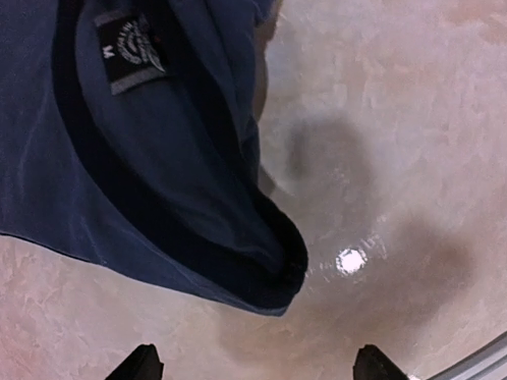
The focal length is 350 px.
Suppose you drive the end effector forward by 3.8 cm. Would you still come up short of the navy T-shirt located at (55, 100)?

yes

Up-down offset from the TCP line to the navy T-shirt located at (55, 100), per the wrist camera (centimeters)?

Approximately 6.4 cm up.

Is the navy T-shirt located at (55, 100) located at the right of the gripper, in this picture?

no

